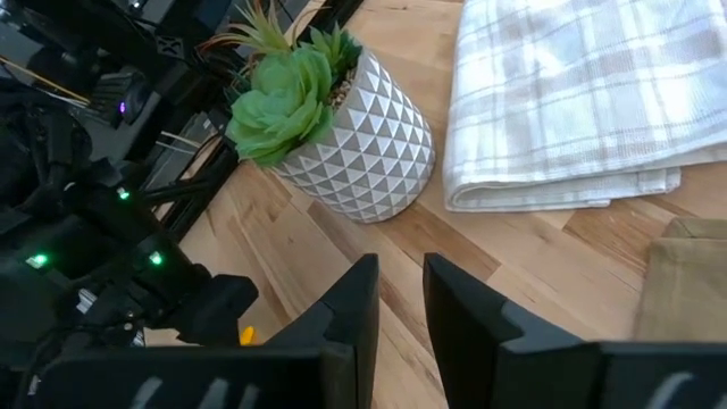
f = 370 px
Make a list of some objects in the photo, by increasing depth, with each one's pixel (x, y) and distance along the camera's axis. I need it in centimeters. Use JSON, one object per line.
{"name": "brown cloth", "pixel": [684, 293], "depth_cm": 20.4}
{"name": "potted succulent plant", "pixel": [324, 114], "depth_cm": 25.9}
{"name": "plaid cloth", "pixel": [556, 103], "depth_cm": 28.2}

